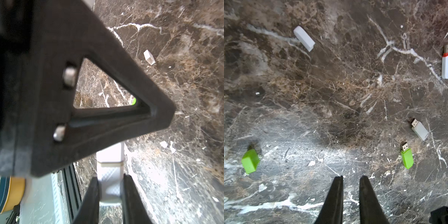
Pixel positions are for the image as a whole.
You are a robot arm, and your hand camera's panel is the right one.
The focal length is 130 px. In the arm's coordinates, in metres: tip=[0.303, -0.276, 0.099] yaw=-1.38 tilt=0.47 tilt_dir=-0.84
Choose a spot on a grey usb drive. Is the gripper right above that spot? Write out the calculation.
Grey usb drive: at (420, 130)
Where the gripper would land: (325, 137)
Offset right in the picture ≈ 0.177 m
Offset up in the picture ≈ -0.016 m, after correcting for the viewing angle (in raw pixels, the point is above the landing spot)
Picture right, in the arm's axes = (cos(yaw), sin(yaw)) = (cos(-1.38), sin(-1.38)) = (0.190, -0.982)
Picture up, in the arm's axes = (-sin(yaw), cos(yaw)) = (0.982, 0.190)
Move = offset right × picture right + offset up × picture up = 0.177 × (0.190, -0.982) + (-0.016) × (0.982, 0.190) = (0.018, -0.177) m
Goal = tip + move = (0.303, -0.276) + (0.018, -0.177) = (0.321, -0.453) m
Distance to move = √(0.018² + (-0.177)²) = 0.178 m
Lined up (within 0.02 m)? 0.178 ≥ 0.02, so no
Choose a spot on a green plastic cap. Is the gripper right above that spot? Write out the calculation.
Green plastic cap: at (249, 160)
Where the gripper would land: (325, 137)
Offset right in the picture ≈ -0.081 m
Offset up in the picture ≈ -0.004 m
Picture right, in the arm's axes = (cos(yaw), sin(yaw)) = (cos(-1.38), sin(-1.38)) = (0.190, -0.982)
Picture up, in the arm's axes = (-sin(yaw), cos(yaw)) = (0.982, 0.190)
Move = offset right × picture right + offset up × picture up = -0.081 × (0.190, -0.982) + (-0.004) × (0.982, 0.190) = (-0.019, 0.079) m
Goal = tip + move = (0.303, -0.276) + (-0.019, 0.079) = (0.284, -0.197) m
Distance to move = √((-0.019)² + 0.079²) = 0.081 m
Lined up (within 0.02 m)? 0.081 ≥ 0.02, so no
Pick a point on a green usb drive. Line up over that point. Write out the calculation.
Green usb drive: at (406, 158)
Where the gripper would land: (325, 137)
Offset right in the picture ≈ 0.150 m
Offset up in the picture ≈ -0.065 m
Picture right, in the arm's axes = (cos(yaw), sin(yaw)) = (cos(-1.38), sin(-1.38)) = (0.190, -0.982)
Picture up, in the arm's axes = (-sin(yaw), cos(yaw)) = (0.982, 0.190)
Move = offset right × picture right + offset up × picture up = 0.150 × (0.190, -0.982) + (-0.065) × (0.982, 0.190) = (-0.035, -0.160) m
Goal = tip + move = (0.303, -0.276) + (-0.035, -0.160) = (0.268, -0.436) m
Distance to move = √((-0.035)² + (-0.160)²) = 0.164 m
Lined up to begin with (within 0.02 m)? 0.164 ≥ 0.02, so no
